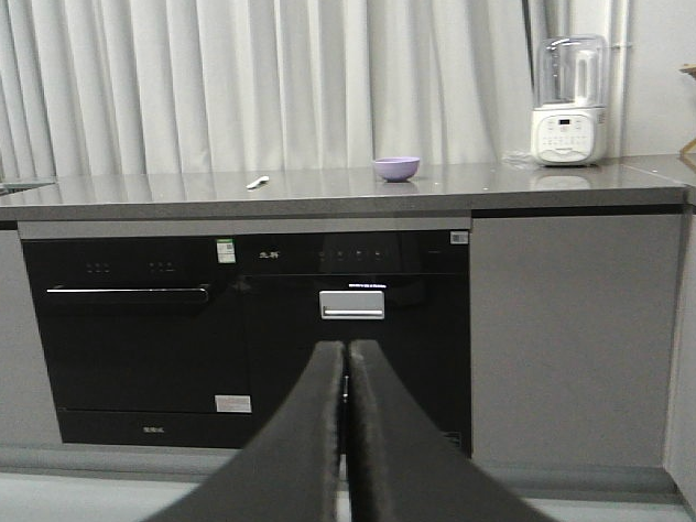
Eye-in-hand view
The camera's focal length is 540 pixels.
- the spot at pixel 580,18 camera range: 168.4 cm
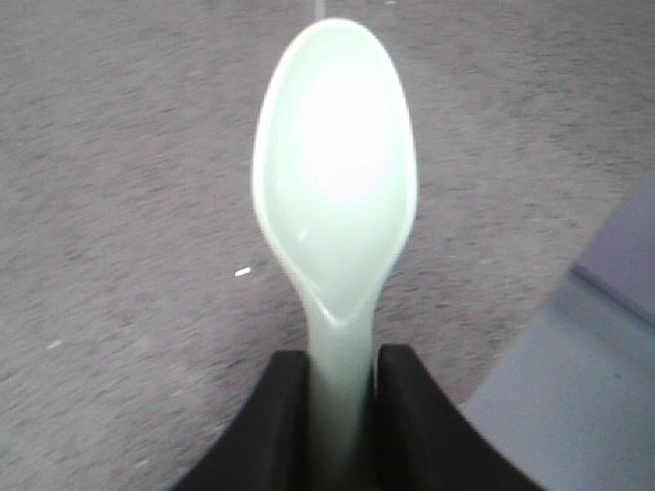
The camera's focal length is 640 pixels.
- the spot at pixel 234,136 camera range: 43.5 cm
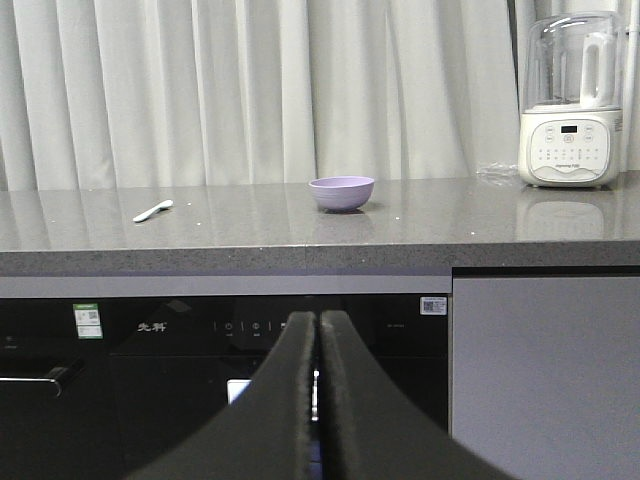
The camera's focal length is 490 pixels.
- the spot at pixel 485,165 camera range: 136.0 cm
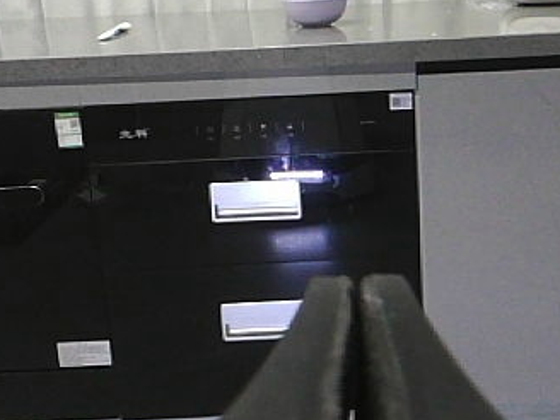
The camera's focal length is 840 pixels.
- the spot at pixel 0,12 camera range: 213.2 cm
